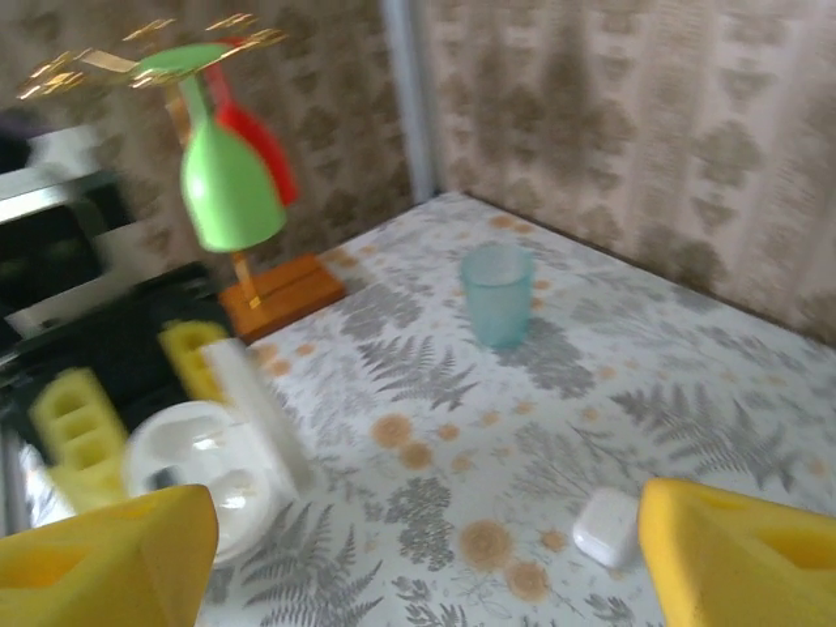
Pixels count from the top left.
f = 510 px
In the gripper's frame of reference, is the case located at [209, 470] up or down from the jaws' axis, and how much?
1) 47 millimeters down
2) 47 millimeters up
1

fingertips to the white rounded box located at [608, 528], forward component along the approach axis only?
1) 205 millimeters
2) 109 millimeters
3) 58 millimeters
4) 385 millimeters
1

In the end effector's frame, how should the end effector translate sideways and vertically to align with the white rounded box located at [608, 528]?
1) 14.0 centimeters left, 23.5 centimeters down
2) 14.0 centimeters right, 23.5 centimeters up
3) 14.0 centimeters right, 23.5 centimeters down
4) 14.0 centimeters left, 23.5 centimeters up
3

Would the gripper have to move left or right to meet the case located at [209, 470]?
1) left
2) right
1

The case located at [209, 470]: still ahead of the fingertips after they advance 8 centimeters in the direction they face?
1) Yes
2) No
2

